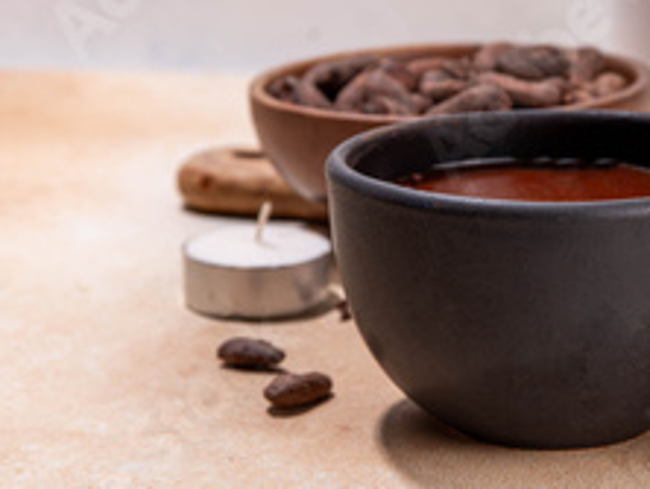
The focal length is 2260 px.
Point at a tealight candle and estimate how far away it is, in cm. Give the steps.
Pixel: (256, 270)
Opposite edges: (185, 276), (329, 267)
Apparent size = sqrt((329 - 185)**2 + (276 - 267)**2) = 144 px
Actual size ~ 4.0 cm
Distance from the camera = focal length * actual size / apparent size = 2260 * 4.0 / 144 = 62.8 cm
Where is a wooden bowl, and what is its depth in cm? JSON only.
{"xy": [329, 130], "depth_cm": 63.5}
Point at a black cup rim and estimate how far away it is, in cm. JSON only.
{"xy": [540, 209], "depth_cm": 48.5}
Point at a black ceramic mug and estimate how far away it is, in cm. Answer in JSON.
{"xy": [581, 276], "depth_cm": 48.9}
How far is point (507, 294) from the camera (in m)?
0.493
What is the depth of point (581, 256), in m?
0.487
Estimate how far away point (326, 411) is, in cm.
56.3
